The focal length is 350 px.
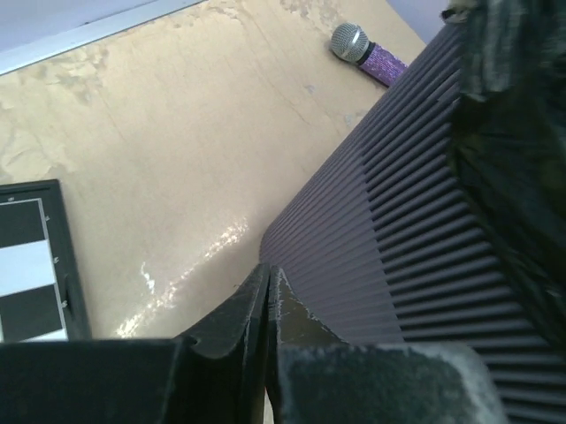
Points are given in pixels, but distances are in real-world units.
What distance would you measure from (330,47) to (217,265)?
0.391 meters

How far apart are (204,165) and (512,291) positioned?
318mm

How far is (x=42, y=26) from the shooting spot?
1.136 ft

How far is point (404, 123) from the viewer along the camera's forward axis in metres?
0.159

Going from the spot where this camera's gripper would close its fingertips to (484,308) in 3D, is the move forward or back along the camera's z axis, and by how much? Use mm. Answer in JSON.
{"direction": "back", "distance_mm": 30}

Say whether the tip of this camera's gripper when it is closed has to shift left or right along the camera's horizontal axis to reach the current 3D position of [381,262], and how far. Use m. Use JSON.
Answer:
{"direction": "right", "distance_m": 0.053}

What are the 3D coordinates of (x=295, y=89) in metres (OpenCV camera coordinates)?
(0.010, -0.172, 0.472)

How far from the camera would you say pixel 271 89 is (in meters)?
0.453

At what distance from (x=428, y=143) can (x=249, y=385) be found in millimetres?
120

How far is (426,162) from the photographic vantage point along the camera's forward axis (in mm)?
145

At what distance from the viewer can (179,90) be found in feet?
1.287

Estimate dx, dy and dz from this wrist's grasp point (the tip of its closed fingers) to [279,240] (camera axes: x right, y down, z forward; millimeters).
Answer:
(0, -1, 160)

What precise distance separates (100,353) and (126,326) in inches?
11.46

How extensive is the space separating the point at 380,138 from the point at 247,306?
0.120 meters

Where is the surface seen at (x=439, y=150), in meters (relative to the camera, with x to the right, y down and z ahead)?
(0.060, -0.026, 0.137)

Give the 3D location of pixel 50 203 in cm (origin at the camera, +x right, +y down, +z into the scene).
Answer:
(-19.4, -0.9, 27.8)

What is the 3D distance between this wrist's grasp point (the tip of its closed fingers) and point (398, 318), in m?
0.063

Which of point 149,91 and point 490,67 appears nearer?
point 490,67

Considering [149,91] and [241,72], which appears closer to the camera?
[149,91]

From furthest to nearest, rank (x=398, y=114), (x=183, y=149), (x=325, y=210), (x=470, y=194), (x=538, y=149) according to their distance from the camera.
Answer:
(x=183, y=149) > (x=325, y=210) > (x=398, y=114) > (x=470, y=194) > (x=538, y=149)

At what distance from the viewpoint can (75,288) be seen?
0.870 feet

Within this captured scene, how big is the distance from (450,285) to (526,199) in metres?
0.044

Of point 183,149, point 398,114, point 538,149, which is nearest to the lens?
point 538,149

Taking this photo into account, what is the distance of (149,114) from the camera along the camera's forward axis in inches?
14.39

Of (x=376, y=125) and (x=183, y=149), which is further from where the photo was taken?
(x=183, y=149)

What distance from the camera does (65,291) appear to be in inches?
10.25

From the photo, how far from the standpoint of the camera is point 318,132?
0.462 meters
